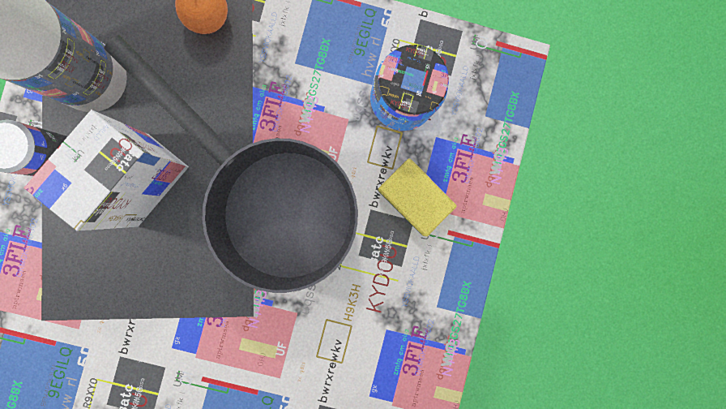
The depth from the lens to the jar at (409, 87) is 56.5cm.
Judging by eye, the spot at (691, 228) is 131.7cm from the camera.
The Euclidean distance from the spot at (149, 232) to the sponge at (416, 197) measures 34.1cm.
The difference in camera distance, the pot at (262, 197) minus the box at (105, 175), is 15.6cm.
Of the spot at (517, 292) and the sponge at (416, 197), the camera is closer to the sponge at (416, 197).
